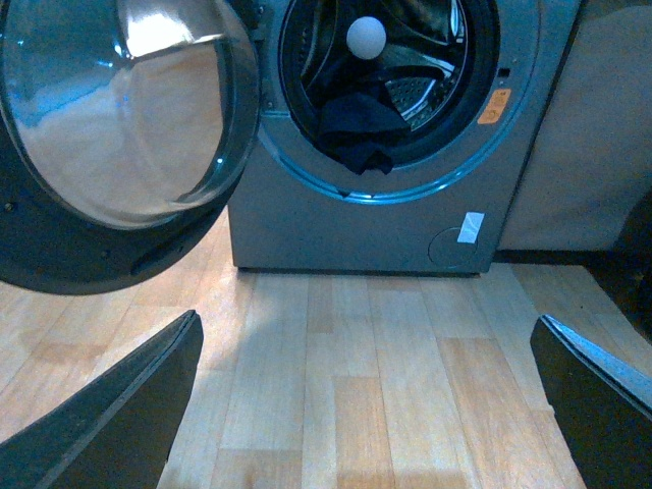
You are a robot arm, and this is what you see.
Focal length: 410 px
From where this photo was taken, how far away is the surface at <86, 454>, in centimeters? 6.1
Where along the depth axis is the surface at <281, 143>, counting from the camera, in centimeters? 83.8
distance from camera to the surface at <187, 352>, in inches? 3.7
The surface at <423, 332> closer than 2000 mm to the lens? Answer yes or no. yes
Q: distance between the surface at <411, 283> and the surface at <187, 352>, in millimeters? 965
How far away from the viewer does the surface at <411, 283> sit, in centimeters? 102.4
